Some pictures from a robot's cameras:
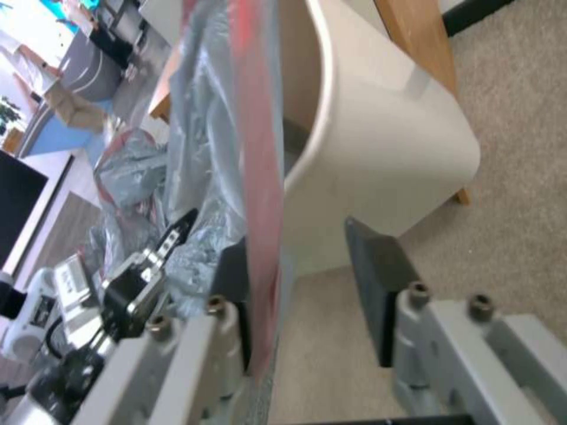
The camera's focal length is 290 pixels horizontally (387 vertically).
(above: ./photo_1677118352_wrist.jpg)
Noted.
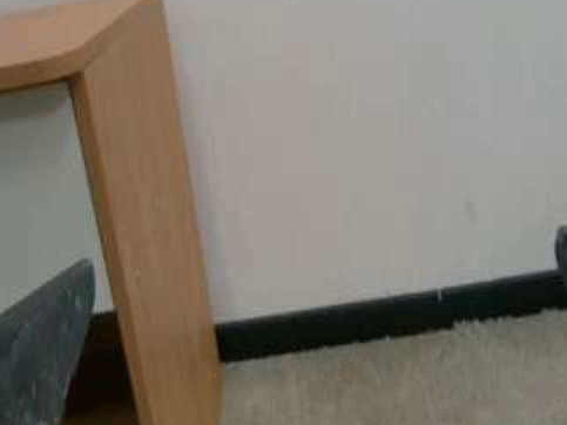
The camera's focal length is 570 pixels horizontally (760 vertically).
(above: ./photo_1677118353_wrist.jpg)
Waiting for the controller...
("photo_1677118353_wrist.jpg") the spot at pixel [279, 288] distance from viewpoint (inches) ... 34.9
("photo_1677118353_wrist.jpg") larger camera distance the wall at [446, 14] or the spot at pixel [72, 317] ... wall at [446, 14]
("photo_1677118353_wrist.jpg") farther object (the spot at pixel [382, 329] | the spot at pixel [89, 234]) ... spot at pixel [382, 329]
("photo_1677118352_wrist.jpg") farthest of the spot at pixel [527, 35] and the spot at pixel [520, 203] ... spot at pixel [527, 35]
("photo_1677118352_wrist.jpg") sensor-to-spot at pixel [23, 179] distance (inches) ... 163.3
